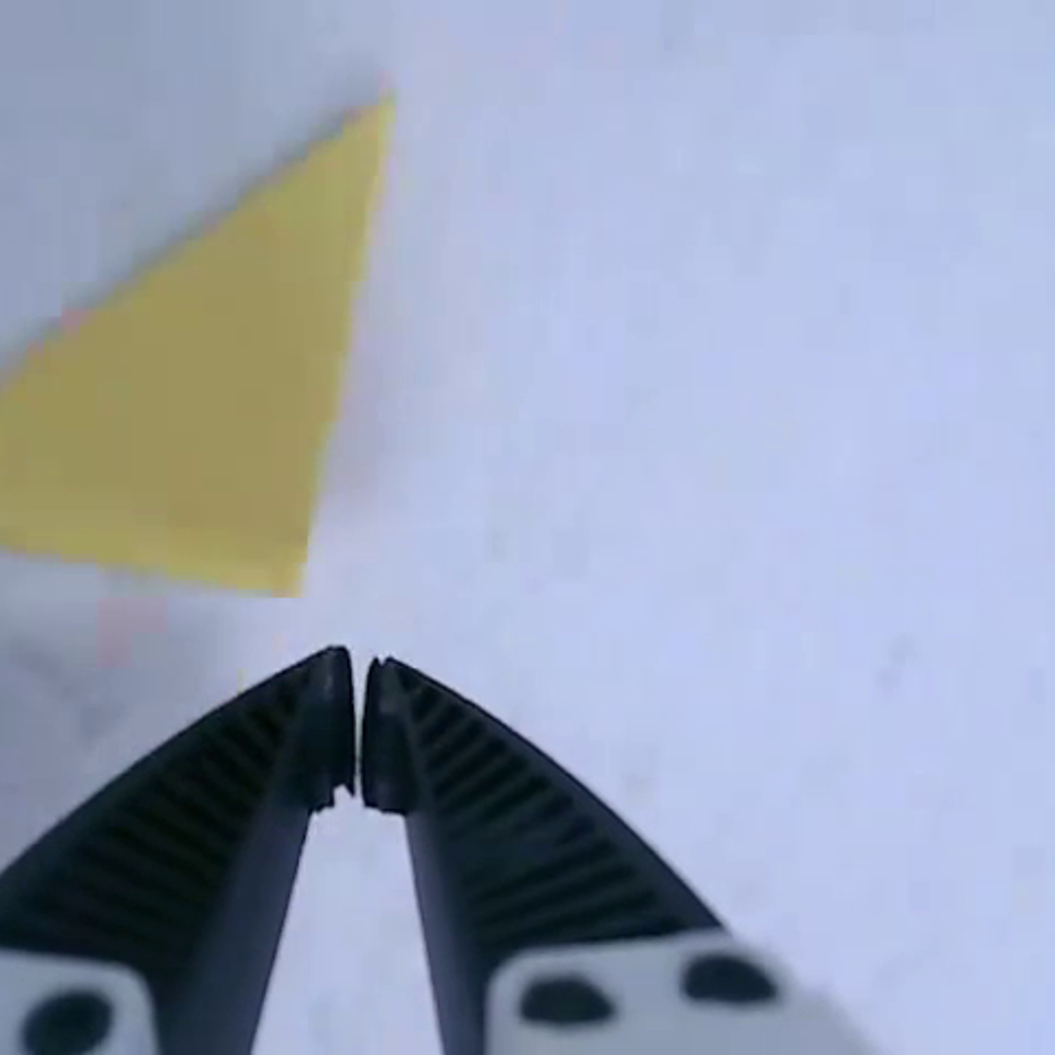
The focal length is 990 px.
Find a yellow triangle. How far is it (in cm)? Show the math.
Location: (163, 394)
Edge pixels: (104, 299), (302, 573)
Size in the image = sqrt((302 - 104)**2 + (573 - 299)**2) = 338 px
True size ~ 5.3 cm
Distance = focal length * true size / size in the image = 990 * 5.3 / 338 = 15.5 cm
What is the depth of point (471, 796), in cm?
9.7
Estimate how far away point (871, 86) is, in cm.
15.6
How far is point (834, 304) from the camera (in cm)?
16.4
